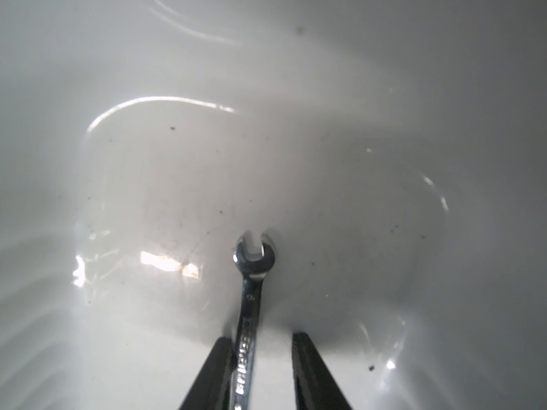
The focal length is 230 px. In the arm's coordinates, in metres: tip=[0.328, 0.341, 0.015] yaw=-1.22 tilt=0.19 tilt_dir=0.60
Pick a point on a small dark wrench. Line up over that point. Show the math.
Small dark wrench: at (254, 268)
Going straight down, the gripper lands at: (255, 341)
Offset right in the image ≈ -0.001 m
Offset up in the image ≈ 0.032 m
Image right, in the arm's axes = (cos(yaw), sin(yaw)) = (cos(-1.22), sin(-1.22)) = (0.344, -0.939)
Image up, in the arm's axes = (-sin(yaw), cos(yaw)) = (0.939, 0.344)
Move = offset right × image right + offset up × image up = -0.001 × (0.344, -0.939) + 0.032 × (0.939, 0.344) = (0.030, 0.012) m
Target = tip + move = (0.328, 0.341) + (0.030, 0.012) = (0.358, 0.353) m
Distance to move = √(0.030² + 0.012²) = 0.032 m
Lined up to begin with (within 0.02 m)? 0.032 ≥ 0.02, so no
